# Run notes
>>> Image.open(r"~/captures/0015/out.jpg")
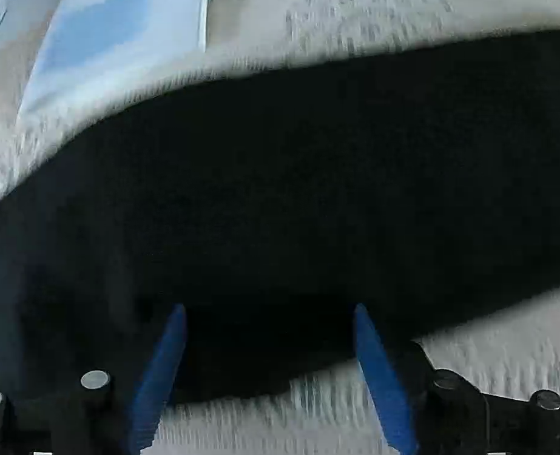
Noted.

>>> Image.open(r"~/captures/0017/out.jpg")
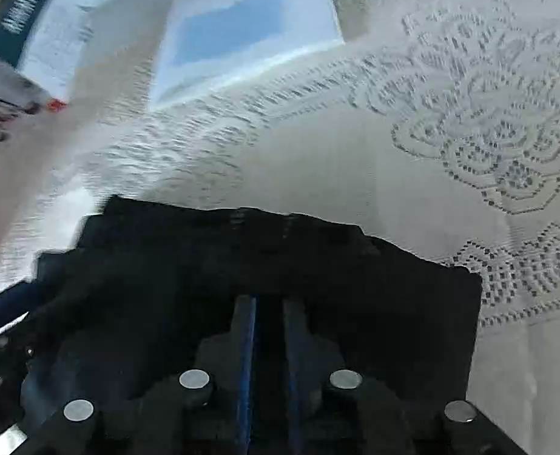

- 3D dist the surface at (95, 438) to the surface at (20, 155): 45.5cm
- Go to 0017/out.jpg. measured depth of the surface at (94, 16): 43.1cm
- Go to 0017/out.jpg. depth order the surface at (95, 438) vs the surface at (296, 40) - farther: The surface at (296, 40)
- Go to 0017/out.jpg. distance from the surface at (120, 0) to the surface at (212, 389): 52.0cm
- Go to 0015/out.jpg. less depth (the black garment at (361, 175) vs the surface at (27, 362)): The black garment at (361, 175)
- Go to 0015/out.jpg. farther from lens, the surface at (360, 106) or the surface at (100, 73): The surface at (100, 73)
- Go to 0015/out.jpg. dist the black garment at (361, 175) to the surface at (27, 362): 19.6cm
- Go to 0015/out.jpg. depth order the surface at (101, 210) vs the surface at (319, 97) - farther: The surface at (101, 210)
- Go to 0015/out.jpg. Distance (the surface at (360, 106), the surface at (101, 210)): 13.1cm
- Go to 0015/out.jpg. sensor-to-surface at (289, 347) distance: 13.1cm
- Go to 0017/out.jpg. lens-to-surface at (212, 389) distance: 8.1cm
